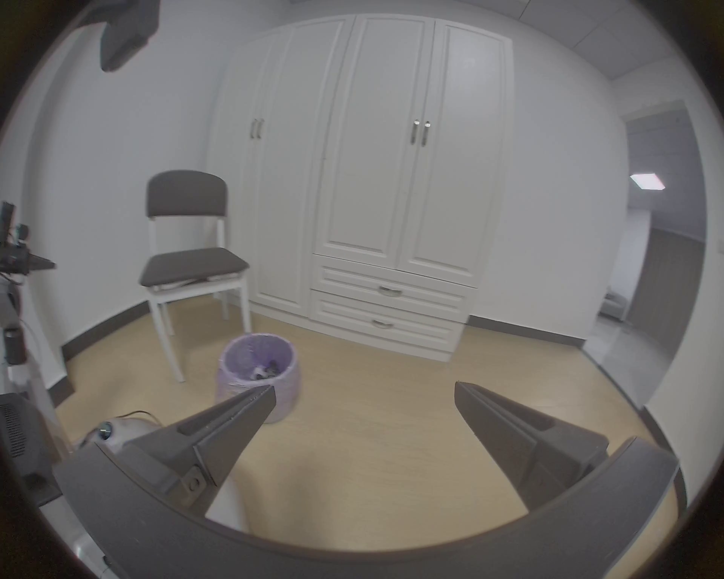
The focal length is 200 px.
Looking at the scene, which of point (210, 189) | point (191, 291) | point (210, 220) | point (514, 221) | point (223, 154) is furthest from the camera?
point (514, 221)

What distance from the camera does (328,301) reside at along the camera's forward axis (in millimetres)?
1003

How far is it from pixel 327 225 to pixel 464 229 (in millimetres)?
606

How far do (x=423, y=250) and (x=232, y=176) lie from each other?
1084 mm

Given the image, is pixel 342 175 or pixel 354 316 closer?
pixel 342 175

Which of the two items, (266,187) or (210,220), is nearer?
(266,187)

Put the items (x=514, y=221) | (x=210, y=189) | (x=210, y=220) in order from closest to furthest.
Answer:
(x=210, y=189) → (x=210, y=220) → (x=514, y=221)

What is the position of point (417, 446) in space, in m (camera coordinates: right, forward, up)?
(0.189, 0.545, -0.531)

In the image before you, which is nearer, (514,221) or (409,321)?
(409,321)

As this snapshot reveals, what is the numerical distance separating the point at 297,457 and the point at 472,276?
3.152ft

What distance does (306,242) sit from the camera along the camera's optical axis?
0.914m

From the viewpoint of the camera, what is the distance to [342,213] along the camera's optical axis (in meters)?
0.836

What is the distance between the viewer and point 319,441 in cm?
52.4

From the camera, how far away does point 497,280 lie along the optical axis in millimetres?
1312

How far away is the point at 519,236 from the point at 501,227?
0.568 feet

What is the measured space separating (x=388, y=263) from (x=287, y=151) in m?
0.719

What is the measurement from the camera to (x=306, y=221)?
0.877 m

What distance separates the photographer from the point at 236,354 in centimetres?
55.1

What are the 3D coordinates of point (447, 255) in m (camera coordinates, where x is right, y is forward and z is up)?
(0.374, 0.807, 0.154)

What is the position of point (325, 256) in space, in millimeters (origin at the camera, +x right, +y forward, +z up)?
(-172, 918, 159)

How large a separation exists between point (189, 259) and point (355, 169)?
0.773m

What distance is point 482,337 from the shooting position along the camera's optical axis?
1.301 m

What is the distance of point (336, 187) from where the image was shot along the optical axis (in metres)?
0.799
